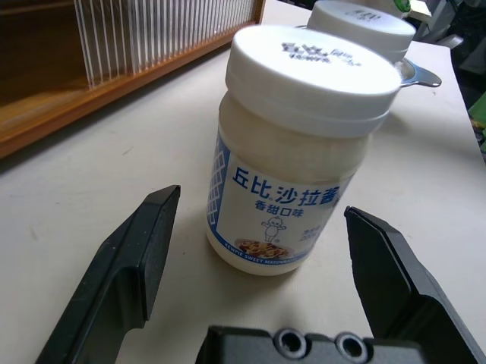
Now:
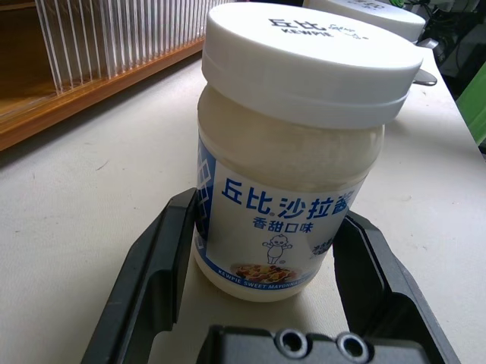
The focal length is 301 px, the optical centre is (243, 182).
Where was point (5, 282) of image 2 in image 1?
[49, 241]
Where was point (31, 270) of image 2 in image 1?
[69, 234]
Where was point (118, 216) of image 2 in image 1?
[138, 195]
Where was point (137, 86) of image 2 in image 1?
[159, 80]
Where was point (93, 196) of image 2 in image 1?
[118, 177]
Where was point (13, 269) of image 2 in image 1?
[55, 232]
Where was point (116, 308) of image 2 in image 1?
on the gripper
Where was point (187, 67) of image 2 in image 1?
[205, 63]
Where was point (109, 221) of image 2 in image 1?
[131, 199]
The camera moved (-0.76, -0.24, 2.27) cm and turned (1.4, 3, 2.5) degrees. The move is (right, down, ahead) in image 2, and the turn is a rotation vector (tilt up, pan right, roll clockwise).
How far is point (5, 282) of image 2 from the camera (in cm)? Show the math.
Same point in image 1: (49, 241)
Lens distortion: small
Without the rotation = (49, 241) rotated by (-1.4, -3, -2.5) degrees = (28, 260)
Shift in x = 28 - 5 = 23 px
Pixels from centre = 28 - 243 = -215 px
Depth = (focal length * move right - pixels from centre * move ahead) / shift = (301 * (-0.76) - (-215) * 2.27) / 23 = (-228.76 - (-488.05)) / 23 = 259.29 / 23 = 11.3 cm
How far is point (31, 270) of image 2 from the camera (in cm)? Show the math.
Same point in image 1: (69, 234)
Lens distortion: small
Without the rotation = (69, 234) rotated by (-1.4, -3, -2.5) degrees = (49, 252)
Shift in x = 49 - 31 = 18 px
Pixels from centre = 49 - 243 = -194 px
Depth = (focal length * move right - pixels from centre * move ahead) / shift = (301 * (-0.76) - (-194) * 2.27) / 18 = (-228.76 - (-440.38)) / 18 = 211.62 / 18 = 11.8 cm
